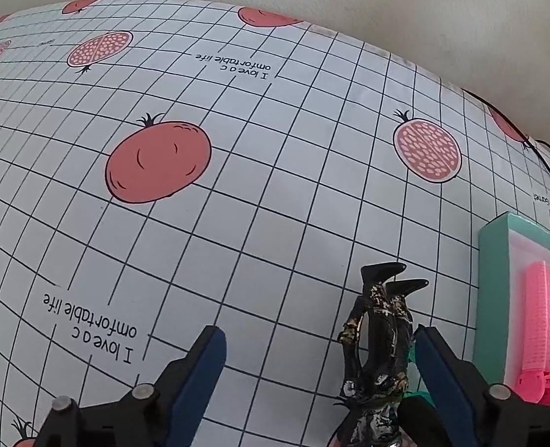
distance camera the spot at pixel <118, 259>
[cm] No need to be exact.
15 centimetres
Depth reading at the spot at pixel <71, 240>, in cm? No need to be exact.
15 centimetres
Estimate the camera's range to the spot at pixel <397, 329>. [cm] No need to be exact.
12 centimetres
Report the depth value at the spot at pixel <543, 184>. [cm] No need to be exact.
23 centimetres
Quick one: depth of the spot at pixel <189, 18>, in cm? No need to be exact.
26 centimetres
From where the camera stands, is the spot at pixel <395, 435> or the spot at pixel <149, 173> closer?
The spot at pixel <395, 435>
